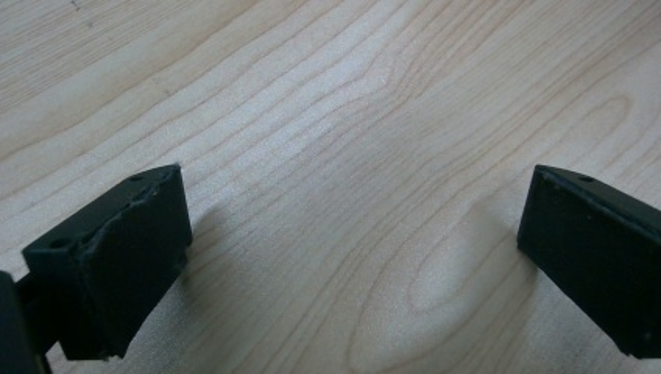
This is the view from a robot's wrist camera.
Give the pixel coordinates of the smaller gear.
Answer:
No smaller gear in view, so I can't say.
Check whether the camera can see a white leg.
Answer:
nope
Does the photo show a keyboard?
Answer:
nope
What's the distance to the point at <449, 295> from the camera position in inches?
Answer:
Roughly 3.5 inches from the viewpoint.
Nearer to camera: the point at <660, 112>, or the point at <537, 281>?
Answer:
The point at <537, 281> is nearer.
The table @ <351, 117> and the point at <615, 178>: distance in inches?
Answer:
Somewhere around 3.3 inches.
